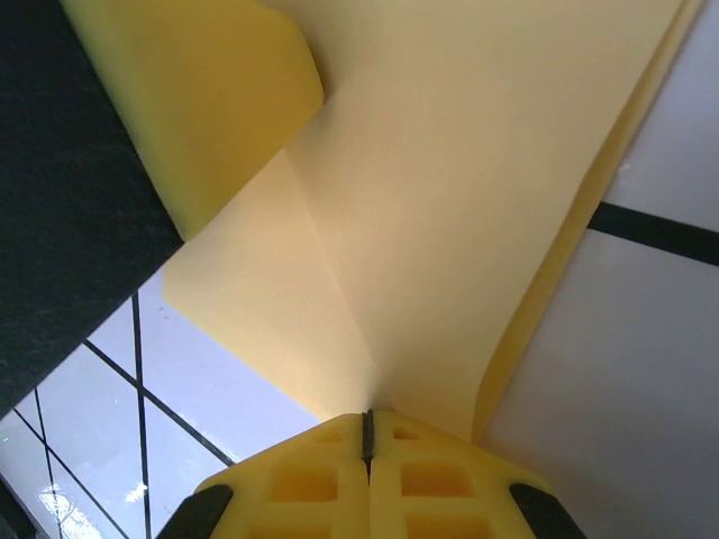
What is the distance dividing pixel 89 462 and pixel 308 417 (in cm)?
16.6

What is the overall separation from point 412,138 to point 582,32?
27 millimetres

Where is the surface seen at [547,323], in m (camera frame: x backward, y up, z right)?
(-0.068, -0.008, 0.029)

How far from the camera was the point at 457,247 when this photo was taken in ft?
0.24

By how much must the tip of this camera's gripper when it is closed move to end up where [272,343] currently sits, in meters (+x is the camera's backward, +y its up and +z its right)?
(-0.014, 0.018, -0.023)

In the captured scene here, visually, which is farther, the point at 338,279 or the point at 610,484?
the point at 338,279

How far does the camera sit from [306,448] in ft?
0.24

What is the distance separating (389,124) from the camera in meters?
0.07

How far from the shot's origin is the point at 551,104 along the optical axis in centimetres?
6.0

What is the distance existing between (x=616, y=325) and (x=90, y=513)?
272mm

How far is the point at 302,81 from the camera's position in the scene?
2.85 inches

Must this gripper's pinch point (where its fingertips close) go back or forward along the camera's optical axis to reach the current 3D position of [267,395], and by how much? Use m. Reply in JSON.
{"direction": "forward", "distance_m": 0.021}

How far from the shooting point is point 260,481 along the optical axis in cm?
6.5

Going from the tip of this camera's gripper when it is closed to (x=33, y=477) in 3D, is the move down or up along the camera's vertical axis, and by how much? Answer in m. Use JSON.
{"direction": "down", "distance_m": 0.096}

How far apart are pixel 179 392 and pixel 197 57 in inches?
4.51

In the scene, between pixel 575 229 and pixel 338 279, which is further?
pixel 338 279

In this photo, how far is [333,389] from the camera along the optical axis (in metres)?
0.10

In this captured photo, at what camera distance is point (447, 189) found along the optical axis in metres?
0.07

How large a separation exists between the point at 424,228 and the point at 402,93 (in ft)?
0.07

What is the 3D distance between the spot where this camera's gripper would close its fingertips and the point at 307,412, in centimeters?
2.0

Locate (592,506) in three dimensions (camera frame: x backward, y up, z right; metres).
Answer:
(-0.072, -0.038, 0.038)

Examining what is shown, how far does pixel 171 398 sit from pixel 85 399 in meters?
0.07

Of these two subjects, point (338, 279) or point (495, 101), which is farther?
point (338, 279)

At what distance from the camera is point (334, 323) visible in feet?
0.31

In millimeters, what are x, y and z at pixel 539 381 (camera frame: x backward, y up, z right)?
(-71, -17, 29)
